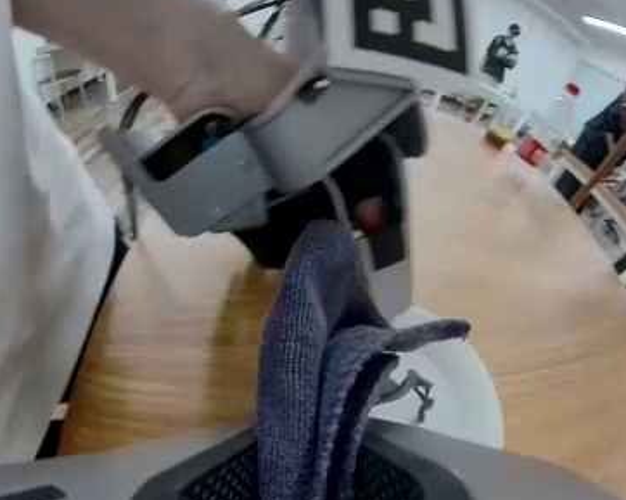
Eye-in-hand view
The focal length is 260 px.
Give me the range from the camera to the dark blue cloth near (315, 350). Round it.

8 cm

